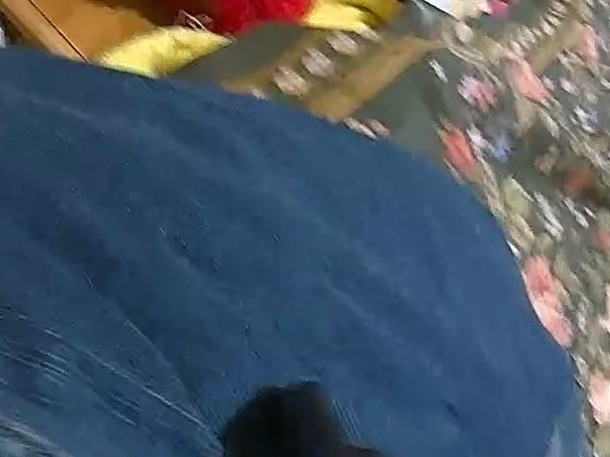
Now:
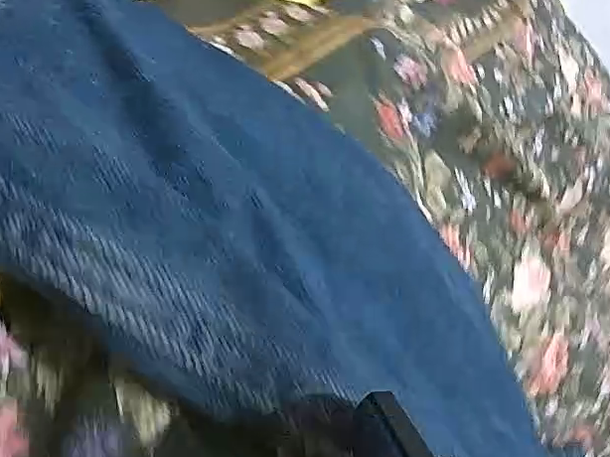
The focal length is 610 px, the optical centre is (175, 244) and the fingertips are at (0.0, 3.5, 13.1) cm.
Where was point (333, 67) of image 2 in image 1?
[389, 100]
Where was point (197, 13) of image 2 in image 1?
[233, 58]
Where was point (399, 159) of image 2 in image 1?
[476, 192]
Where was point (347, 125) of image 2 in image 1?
[409, 162]
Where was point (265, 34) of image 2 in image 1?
[308, 74]
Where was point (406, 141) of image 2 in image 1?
[480, 170]
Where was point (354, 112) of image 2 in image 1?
[417, 147]
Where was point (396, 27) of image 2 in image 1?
[456, 46]
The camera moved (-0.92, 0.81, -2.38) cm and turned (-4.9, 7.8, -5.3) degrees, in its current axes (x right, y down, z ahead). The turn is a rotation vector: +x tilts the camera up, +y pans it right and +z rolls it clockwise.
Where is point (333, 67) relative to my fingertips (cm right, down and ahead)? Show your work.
In image 1: (389, 100)
Lens distortion: too large to triangulate
Estimated depth ~ 23.5 cm
Right of the camera ~ 6.4 cm
Down from the camera ~ -7.2 cm
Offset = (right, down, depth) - fingertips = (6.4, -7.2, 23.5) - (0.0, 3.5, 13.1) = (6.4, -10.7, 10.4) cm
Would closing now pinch that exact spot? no
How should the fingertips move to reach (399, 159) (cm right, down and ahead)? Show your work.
In image 1: (476, 192)
Lens distortion: too large to triangulate
Estimated depth ~ 22.9 cm
Right of the camera ~ 8.9 cm
Down from the camera ~ -3.4 cm
Offset = (right, down, depth) - fingertips = (8.9, -3.4, 22.9) - (0.0, 3.5, 13.1) = (8.9, -6.9, 9.8) cm
Would closing now pinch that exact spot? no
